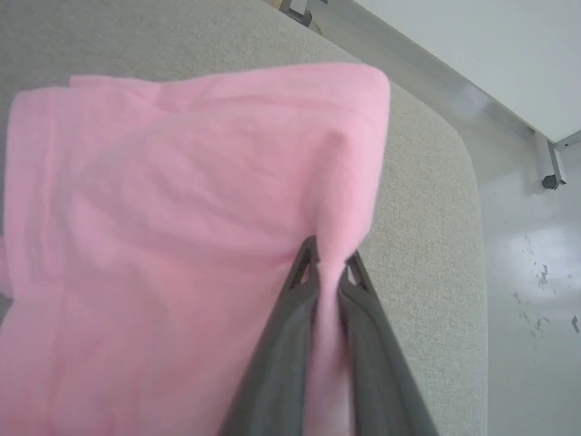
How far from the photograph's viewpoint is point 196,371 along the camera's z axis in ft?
0.397

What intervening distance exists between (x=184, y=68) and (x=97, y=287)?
164 millimetres

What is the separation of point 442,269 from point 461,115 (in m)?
0.975

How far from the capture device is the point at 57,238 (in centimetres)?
13.3

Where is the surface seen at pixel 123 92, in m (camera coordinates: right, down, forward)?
(-0.079, -0.060, 0.148)

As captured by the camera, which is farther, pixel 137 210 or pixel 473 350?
pixel 473 350

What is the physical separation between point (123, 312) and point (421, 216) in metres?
0.247

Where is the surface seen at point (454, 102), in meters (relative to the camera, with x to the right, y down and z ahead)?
(0.593, -0.420, 1.028)

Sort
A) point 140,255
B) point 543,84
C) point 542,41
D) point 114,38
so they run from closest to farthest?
1. point 140,255
2. point 114,38
3. point 542,41
4. point 543,84

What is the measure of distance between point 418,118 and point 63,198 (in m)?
0.334

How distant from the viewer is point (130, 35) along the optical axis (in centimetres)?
21.3

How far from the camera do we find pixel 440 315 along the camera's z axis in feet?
0.813

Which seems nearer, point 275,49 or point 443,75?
point 275,49

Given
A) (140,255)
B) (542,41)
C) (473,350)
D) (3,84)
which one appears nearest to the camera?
(140,255)

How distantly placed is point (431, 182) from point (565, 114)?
44.61 inches

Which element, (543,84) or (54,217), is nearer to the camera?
(54,217)

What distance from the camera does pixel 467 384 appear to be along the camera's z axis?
0.781 feet

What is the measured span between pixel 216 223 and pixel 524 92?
49.27 inches

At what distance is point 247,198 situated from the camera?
12.7cm

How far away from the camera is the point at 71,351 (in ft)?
0.414

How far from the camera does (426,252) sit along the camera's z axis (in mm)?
264

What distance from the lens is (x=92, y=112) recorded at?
144 millimetres

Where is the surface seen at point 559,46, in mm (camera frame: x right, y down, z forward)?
(795, -510, 789)
